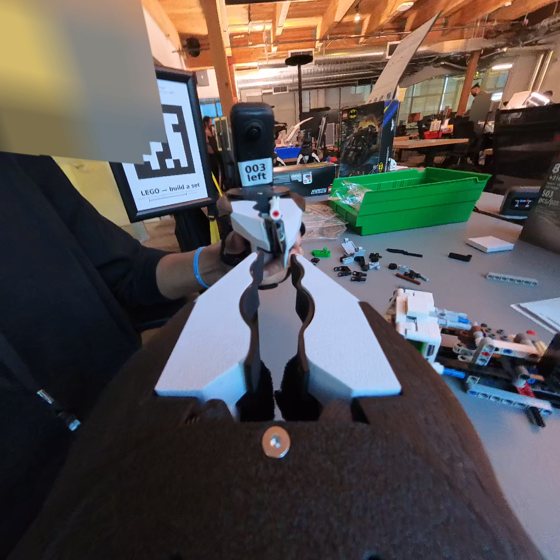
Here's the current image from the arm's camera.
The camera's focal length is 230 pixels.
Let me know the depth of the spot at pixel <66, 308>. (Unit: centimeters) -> approximately 26.5 centimeters
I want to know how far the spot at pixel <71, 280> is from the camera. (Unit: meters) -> approximately 0.278 meters
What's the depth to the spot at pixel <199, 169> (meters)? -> approximately 0.647 meters
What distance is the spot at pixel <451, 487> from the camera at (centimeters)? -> approximately 4.3 centimeters
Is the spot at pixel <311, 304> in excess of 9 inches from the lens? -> no
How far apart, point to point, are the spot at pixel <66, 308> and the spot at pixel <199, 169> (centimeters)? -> approximately 50.9 centimeters
